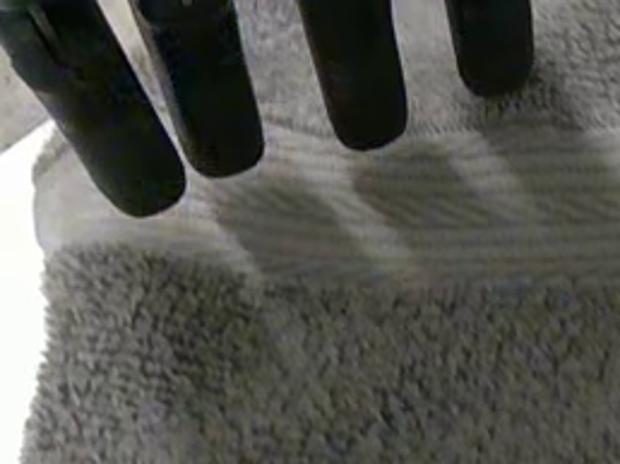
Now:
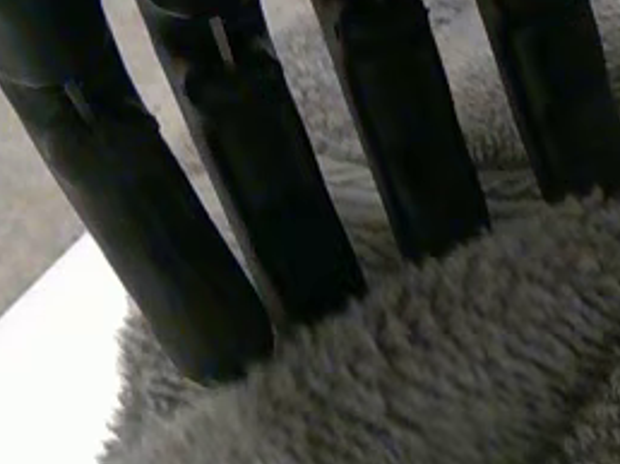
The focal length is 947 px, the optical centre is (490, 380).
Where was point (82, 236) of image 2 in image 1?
[17, 144]
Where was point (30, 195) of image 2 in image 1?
out of view
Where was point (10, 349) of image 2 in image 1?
out of view
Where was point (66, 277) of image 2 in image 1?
out of view
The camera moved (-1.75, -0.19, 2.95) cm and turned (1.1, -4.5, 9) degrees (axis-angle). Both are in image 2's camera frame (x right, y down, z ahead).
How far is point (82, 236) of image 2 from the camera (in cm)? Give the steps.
Same point in image 1: (17, 144)
Lens distortion: small
Corrected for the turn = (17, 144) rotated by (-1.1, 4.5, -9) degrees = (80, 239)
Shift in y = 239 - 236 = 3 px, too small to triangulate
Estimated depth ≈ 60.8 cm
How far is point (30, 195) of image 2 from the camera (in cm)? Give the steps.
Same point in image 1: out of view, so can't triangulate
Estimated depth ≈ 59.0 cm
